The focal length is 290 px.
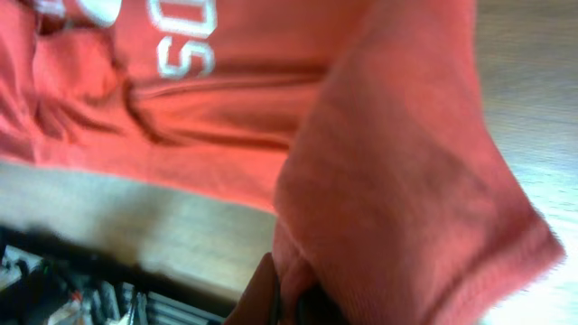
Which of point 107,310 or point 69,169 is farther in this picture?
point 107,310

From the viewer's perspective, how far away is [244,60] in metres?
0.224

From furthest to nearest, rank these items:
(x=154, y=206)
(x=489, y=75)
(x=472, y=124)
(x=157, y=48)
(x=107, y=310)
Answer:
1. (x=107, y=310)
2. (x=154, y=206)
3. (x=157, y=48)
4. (x=489, y=75)
5. (x=472, y=124)

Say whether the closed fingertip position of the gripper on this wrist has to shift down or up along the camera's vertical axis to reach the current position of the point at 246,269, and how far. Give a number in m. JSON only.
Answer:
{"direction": "down", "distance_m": 0.079}

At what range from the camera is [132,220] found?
0.337 m

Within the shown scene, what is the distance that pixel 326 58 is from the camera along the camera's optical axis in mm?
207

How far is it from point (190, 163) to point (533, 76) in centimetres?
26.5

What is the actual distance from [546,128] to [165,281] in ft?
1.291

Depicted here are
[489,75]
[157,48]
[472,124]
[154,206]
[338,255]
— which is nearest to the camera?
[338,255]

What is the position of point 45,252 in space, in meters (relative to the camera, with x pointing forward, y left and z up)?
(0.420, 0.349, -0.132)

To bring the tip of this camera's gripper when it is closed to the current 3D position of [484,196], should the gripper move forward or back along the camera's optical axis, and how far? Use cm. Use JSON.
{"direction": "forward", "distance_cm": 4.4}

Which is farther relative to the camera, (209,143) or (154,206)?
(154,206)

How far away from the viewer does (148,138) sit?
268 millimetres

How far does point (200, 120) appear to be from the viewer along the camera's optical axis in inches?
9.78

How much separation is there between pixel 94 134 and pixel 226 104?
149 millimetres

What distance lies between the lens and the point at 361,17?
19.1 cm

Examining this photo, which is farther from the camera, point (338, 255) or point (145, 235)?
point (145, 235)

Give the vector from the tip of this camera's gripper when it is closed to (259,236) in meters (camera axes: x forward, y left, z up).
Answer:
(0.191, 0.026, -0.038)

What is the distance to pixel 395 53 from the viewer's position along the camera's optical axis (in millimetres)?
137

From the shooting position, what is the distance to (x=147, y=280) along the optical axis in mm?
366

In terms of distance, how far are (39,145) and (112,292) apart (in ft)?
0.626

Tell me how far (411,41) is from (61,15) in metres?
0.294

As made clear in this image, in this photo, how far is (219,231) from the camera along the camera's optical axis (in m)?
0.301

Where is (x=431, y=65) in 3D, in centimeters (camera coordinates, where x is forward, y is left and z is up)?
(14.3, -7.1, 4.7)

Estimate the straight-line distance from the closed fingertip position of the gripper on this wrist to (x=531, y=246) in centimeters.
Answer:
12.7

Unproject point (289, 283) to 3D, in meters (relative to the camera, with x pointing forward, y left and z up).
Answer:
(0.073, -0.001, -0.030)

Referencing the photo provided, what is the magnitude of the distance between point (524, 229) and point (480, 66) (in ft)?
0.340
